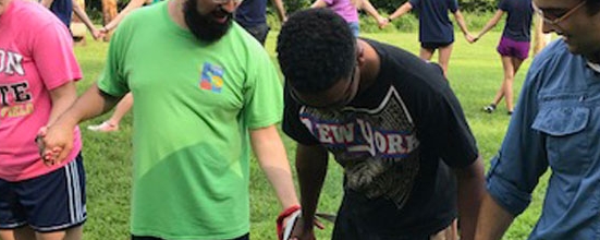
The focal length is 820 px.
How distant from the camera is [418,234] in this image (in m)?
2.95

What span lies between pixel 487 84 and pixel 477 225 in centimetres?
1079

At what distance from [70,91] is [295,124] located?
1.05 meters

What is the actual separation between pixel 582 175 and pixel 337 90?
2.53 ft

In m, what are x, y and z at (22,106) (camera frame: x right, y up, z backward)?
(-1.14, 0.06, -3.53)

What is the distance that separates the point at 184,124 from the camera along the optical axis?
3115 mm

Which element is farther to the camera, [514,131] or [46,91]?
[46,91]

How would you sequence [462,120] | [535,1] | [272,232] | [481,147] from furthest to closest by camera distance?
[481,147] → [272,232] → [462,120] → [535,1]

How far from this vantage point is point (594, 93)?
6.82ft

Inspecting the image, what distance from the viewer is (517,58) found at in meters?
10.7

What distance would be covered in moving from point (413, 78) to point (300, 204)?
0.87 meters

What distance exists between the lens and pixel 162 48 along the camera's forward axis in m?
3.11

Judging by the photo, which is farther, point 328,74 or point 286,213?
point 286,213

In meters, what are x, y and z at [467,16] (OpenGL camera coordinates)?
(7.14, 4.39, -34.61)

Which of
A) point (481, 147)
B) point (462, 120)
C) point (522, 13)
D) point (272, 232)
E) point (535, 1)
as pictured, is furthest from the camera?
point (522, 13)

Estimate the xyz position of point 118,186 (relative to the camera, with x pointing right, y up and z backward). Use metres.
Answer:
(-1.47, -0.54, -6.86)

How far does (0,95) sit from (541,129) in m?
2.30

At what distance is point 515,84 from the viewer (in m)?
13.1

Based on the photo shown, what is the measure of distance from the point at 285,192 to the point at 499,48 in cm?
806

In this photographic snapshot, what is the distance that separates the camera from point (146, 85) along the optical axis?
311 cm

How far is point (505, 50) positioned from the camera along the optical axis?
421 inches

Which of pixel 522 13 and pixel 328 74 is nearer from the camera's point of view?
pixel 328 74

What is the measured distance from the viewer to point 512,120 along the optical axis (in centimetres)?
240
